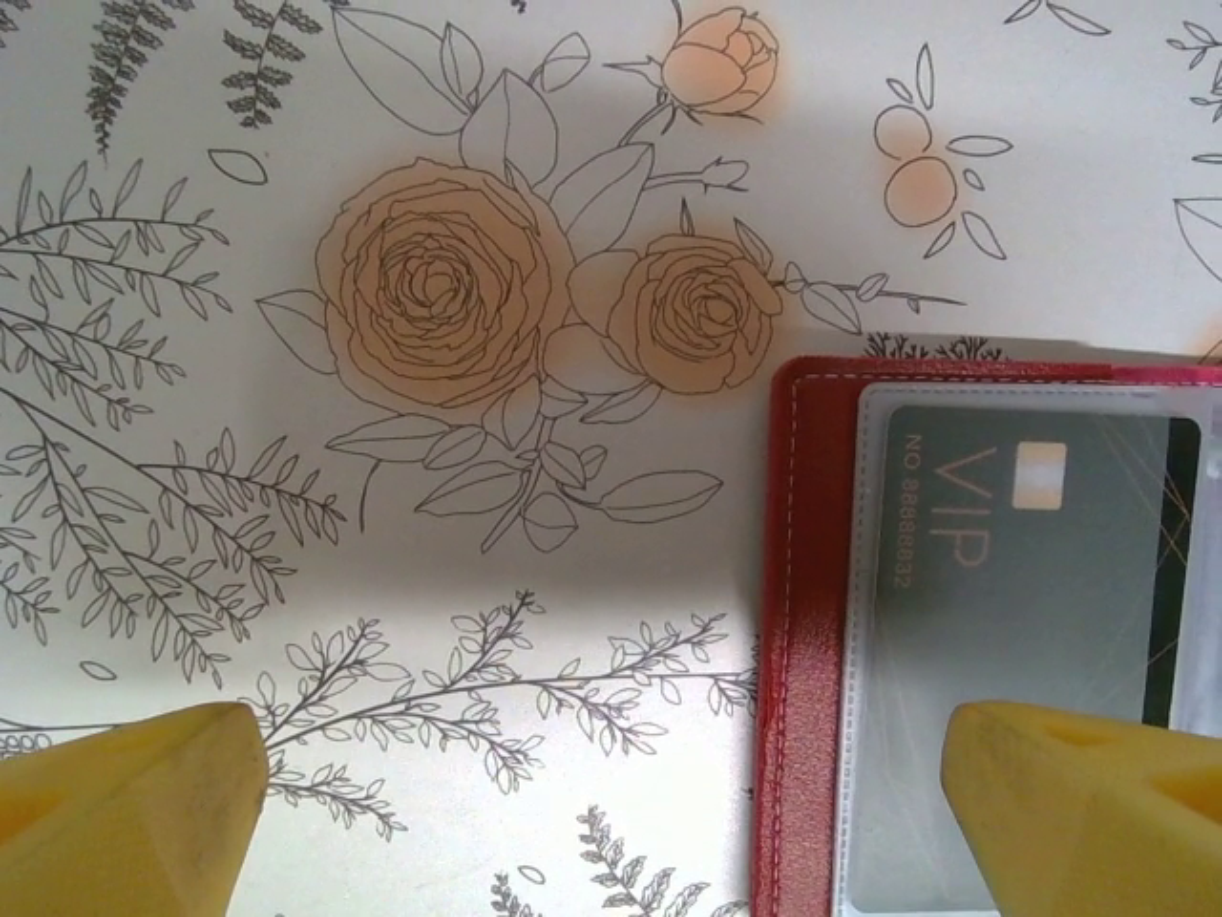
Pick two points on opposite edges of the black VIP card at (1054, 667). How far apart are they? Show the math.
Real size: about 5.4 cm
Opposite edges: (866, 648), (1173, 680)
Size in pixels = sqrt((1173 - 866)^2 + (680 - 648)^2) = 309 px
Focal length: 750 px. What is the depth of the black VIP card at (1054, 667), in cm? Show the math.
Distance from the camera = focal length * real size / size in pixels = 750 * 5.4 / 309 = 13.1 cm
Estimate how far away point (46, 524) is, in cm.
11.8
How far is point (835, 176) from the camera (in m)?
0.122
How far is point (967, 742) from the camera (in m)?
0.092
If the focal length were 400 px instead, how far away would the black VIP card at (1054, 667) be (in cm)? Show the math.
Distance from the camera = focal length * real size / size in pixels = 400 * 5.4 / 309 = 7.0 cm
